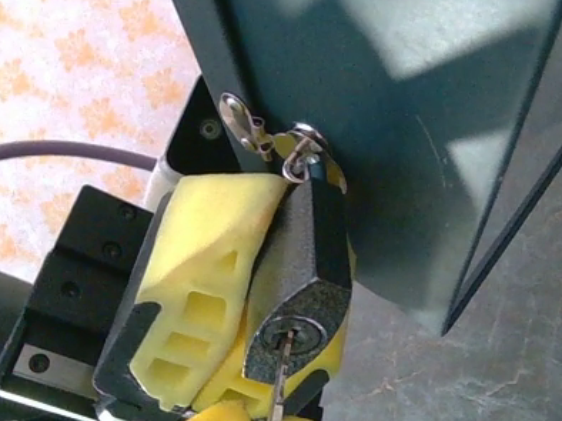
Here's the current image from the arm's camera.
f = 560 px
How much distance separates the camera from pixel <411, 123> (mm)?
About 98 mm from the camera.
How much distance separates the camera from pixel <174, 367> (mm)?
About 135 mm from the camera.
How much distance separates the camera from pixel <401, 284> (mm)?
About 166 mm from the camera.
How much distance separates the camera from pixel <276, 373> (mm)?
About 101 mm from the camera.
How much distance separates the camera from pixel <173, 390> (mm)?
About 137 mm from the camera.
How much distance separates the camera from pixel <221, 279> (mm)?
About 117 mm from the camera.
